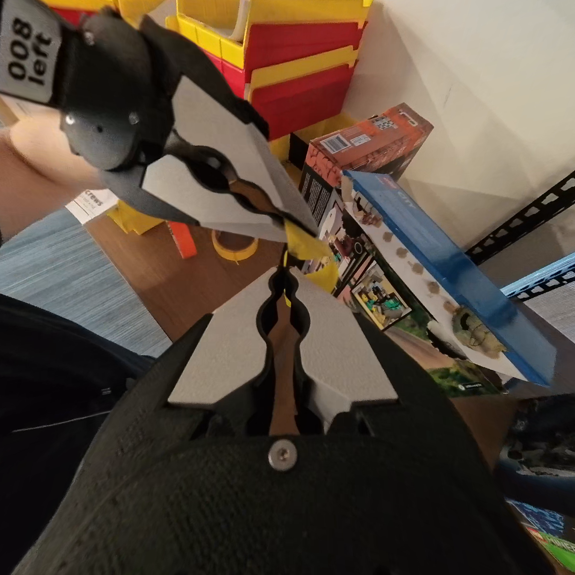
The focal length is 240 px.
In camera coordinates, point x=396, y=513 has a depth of 4.3 cm.
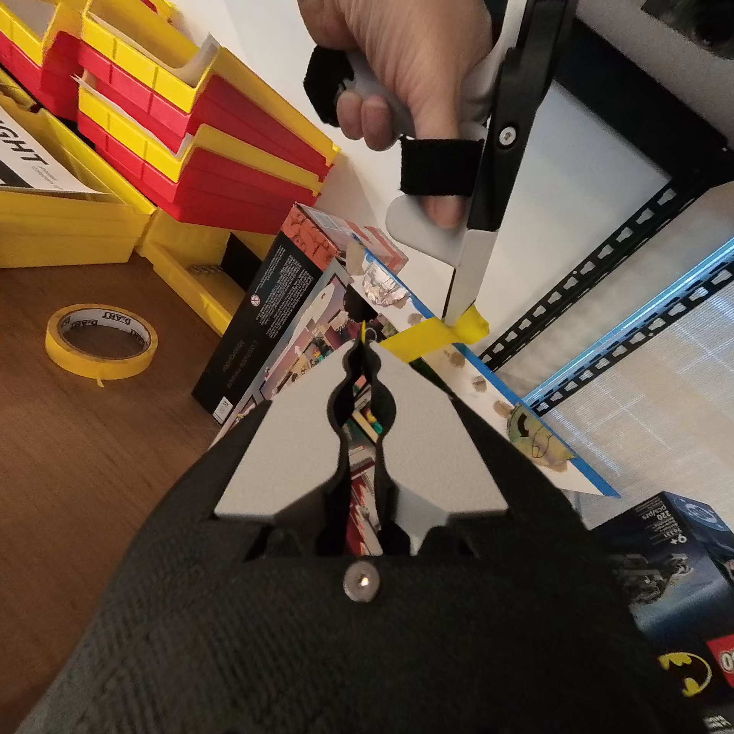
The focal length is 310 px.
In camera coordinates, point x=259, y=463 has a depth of 7.5 cm.
